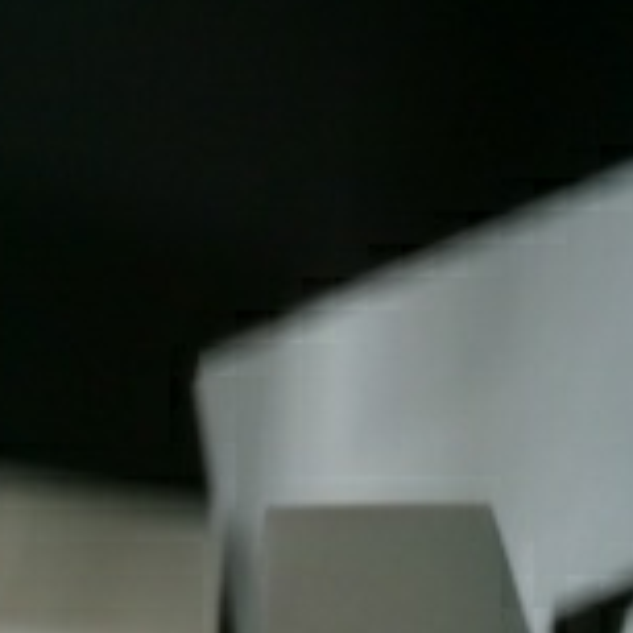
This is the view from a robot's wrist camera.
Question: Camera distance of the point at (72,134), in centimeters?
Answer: 13.1 cm.

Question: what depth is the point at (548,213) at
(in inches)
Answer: 5.7 in.

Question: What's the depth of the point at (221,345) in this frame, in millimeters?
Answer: 140 mm.

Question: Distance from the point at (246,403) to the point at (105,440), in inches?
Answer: 1.2 in.

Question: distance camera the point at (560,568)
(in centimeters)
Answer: 15.7 cm.

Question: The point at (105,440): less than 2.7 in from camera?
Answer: No.

